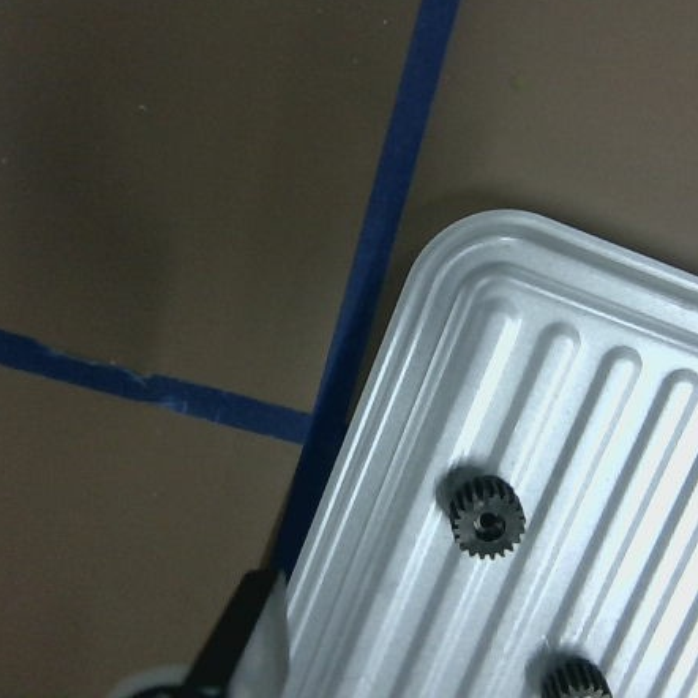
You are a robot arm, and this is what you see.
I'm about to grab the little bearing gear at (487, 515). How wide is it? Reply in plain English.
The breadth of the little bearing gear at (487, 515) is about 21 mm.
